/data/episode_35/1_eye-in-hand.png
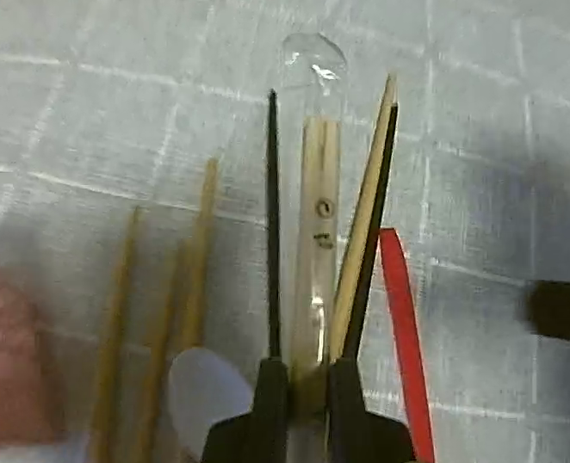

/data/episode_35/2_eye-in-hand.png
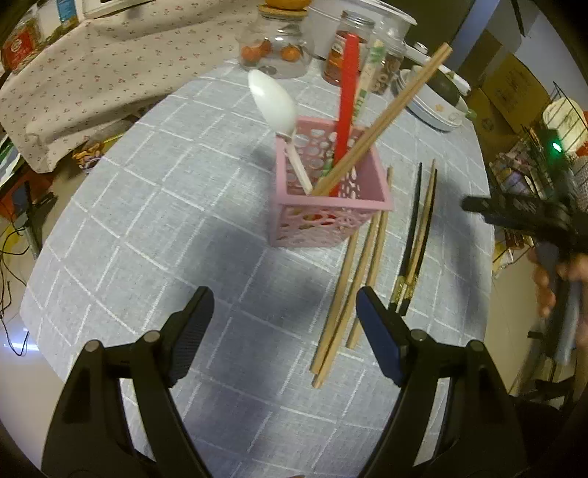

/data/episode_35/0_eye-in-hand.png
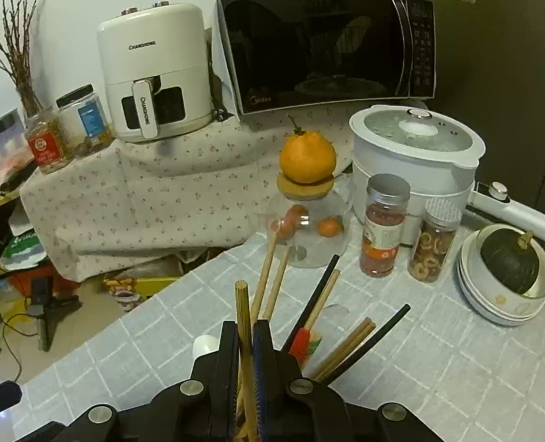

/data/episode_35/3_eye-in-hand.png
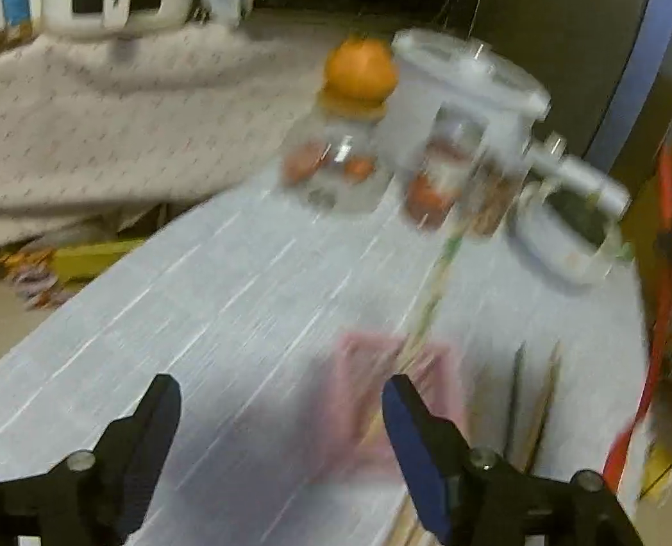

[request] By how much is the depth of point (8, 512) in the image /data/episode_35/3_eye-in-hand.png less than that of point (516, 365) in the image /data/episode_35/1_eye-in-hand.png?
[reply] 207 mm
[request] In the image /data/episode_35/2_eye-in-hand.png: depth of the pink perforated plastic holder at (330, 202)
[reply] 129 mm
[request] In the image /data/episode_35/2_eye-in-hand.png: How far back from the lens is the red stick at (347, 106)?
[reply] 136 mm
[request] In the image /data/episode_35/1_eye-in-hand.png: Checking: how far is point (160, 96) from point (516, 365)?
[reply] 240 mm
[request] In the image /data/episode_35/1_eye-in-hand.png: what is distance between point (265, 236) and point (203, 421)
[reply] 94 mm
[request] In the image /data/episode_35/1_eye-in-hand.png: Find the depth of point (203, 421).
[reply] 212 mm
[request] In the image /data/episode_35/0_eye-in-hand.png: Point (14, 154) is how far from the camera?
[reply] 624 mm
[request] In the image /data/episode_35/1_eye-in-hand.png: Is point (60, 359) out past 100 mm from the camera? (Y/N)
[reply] Y
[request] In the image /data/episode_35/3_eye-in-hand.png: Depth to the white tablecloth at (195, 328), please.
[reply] 318 mm
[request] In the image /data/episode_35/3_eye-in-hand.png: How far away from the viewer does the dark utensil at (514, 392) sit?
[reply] 348 mm
